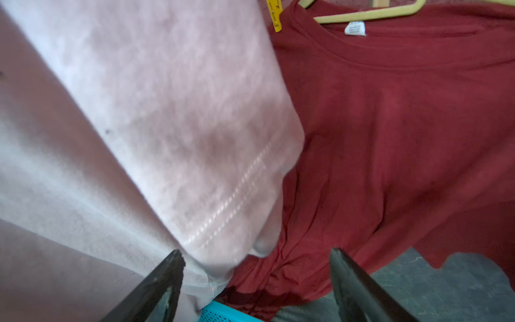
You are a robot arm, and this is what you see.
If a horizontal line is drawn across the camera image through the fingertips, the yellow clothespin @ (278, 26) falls above it.
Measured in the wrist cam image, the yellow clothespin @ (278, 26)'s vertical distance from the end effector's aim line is 13.8 cm up.
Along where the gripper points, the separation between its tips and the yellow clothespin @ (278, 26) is 31.0 cm.
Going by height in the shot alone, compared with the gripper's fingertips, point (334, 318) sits lower.
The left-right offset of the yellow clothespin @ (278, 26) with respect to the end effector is 3.8 cm to the right.
